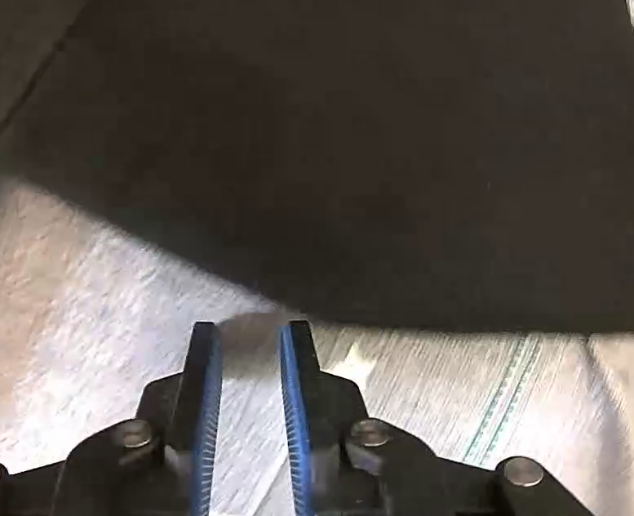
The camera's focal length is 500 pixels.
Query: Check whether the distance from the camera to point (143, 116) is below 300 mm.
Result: Yes
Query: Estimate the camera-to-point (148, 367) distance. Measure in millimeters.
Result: Roughly 133 mm
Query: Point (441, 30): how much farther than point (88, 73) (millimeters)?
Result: Roughly 40 mm
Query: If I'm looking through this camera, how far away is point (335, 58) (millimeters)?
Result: Roughly 145 mm
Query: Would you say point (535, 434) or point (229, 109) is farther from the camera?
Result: Point (535, 434)
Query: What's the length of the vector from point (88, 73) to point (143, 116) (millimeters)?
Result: Roughly 20 mm
